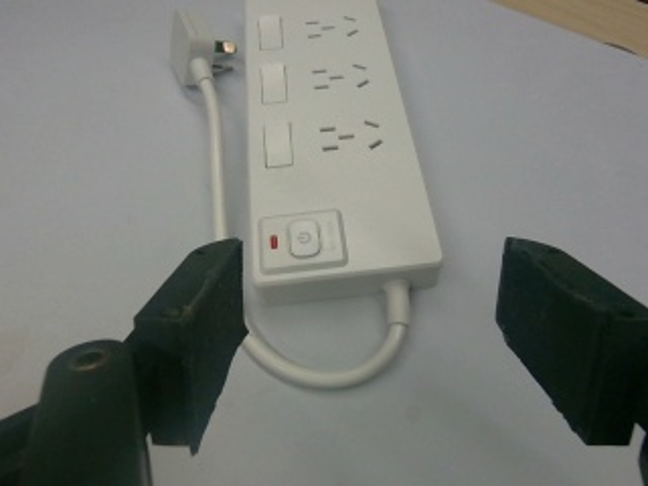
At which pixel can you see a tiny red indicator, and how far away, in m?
[272,241], 0.197 m

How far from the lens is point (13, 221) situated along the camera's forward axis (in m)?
0.241

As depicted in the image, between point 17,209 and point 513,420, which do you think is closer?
point 513,420

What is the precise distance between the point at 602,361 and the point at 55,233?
0.253 meters

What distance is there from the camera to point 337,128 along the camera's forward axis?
9.02 inches

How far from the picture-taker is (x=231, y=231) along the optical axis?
9.09 inches

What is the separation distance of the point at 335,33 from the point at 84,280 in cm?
19.8

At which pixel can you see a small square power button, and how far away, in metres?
(304, 241), 0.196 metres

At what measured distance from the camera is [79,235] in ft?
0.772

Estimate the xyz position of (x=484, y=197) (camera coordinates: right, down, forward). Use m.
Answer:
(0.086, -0.024, 0.234)

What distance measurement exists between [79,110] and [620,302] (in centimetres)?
30.6

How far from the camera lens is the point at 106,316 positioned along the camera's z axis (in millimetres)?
213

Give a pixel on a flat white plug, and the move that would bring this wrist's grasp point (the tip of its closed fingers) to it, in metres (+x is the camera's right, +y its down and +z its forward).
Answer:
(187, 37), offset (-0.090, -0.126, 0.143)

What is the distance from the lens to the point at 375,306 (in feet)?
0.681

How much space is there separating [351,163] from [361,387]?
0.348 feet

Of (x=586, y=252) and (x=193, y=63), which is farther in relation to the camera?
(x=193, y=63)

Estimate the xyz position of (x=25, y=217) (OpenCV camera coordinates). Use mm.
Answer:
(-164, -14, 243)

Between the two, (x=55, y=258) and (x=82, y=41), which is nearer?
(x=55, y=258)

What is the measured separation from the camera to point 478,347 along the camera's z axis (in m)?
0.196

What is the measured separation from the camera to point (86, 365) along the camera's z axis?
0.214 feet
